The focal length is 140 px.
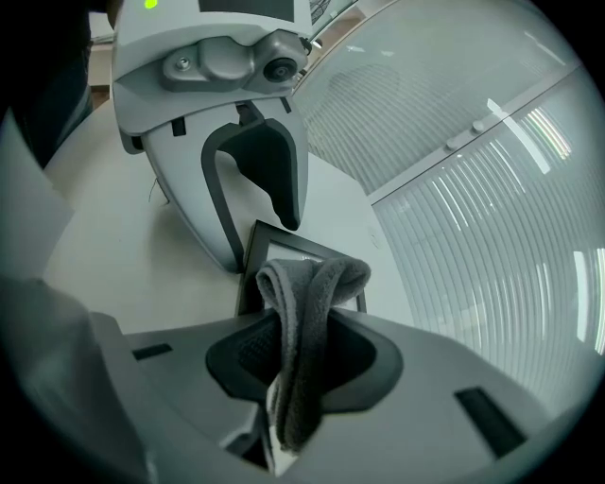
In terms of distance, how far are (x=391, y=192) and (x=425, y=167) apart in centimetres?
11.2

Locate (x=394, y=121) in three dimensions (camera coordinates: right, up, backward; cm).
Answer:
(27.8, 36.2, -32.2)

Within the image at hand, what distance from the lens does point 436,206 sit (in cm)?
26.7

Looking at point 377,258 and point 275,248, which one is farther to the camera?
point 377,258

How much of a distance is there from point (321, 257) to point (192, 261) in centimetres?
11.7

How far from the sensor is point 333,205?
24.5cm

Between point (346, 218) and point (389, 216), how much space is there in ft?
0.64

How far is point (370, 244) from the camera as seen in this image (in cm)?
27.4

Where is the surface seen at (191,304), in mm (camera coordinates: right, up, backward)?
(-77, -45, -77)

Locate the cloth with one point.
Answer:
(305, 283)

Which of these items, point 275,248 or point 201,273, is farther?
point 275,248

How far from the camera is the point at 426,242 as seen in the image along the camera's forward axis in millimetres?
286

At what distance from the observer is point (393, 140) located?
0.34 meters

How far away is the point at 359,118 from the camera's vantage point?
411 mm

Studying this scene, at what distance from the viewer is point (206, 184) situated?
7.2 cm

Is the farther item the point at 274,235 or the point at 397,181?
the point at 397,181

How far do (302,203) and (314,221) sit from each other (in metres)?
0.07

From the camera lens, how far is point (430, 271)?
27.5cm
